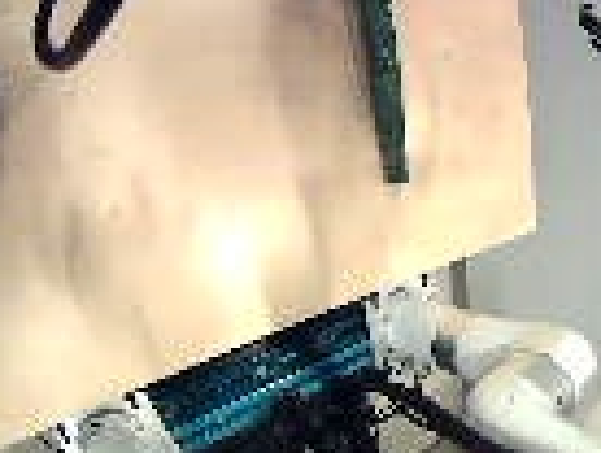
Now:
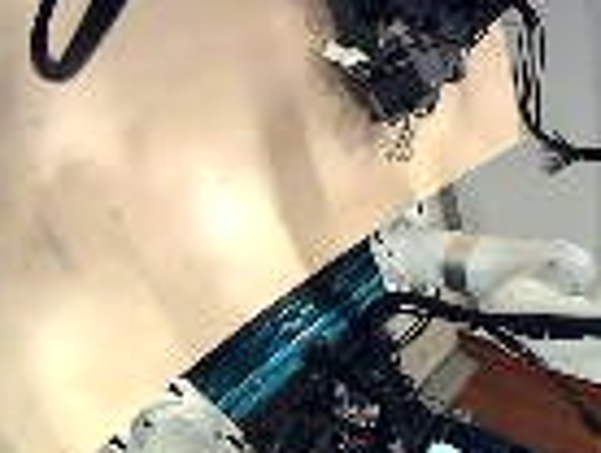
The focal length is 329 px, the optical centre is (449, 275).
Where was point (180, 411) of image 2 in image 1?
[131, 425]
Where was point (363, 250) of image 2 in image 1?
[357, 310]
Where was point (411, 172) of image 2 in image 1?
[418, 239]
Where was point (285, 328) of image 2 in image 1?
[257, 373]
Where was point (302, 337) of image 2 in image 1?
[273, 387]
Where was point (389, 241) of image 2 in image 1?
[385, 307]
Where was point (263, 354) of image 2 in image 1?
[229, 394]
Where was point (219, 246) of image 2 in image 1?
[209, 271]
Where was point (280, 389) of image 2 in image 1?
[240, 435]
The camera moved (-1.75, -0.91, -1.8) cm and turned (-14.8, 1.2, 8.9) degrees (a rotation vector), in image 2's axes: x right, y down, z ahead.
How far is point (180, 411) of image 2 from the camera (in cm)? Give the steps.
In image 1: (131, 425)
Lens distortion: too large to triangulate
Estimated depth: about 30.5 cm
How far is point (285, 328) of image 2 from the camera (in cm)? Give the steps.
In image 1: (257, 373)
Lens distortion: too large to triangulate
Estimated depth: about 43.2 cm
